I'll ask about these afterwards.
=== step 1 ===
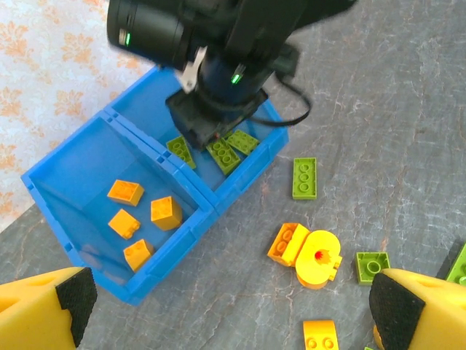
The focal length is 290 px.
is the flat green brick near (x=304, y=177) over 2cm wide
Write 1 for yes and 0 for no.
1
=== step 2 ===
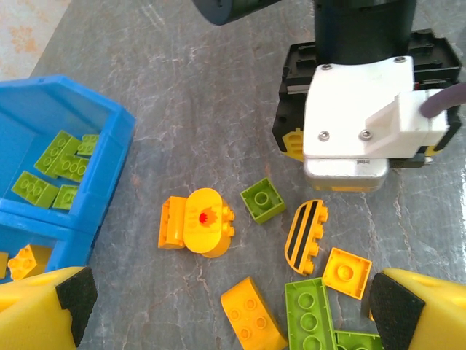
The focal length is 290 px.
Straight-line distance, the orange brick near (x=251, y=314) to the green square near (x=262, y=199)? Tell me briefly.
10.3cm
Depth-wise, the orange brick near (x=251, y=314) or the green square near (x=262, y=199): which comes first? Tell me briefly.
That would be the orange brick.
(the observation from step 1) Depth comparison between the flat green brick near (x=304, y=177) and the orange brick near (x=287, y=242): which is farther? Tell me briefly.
The flat green brick is deeper.
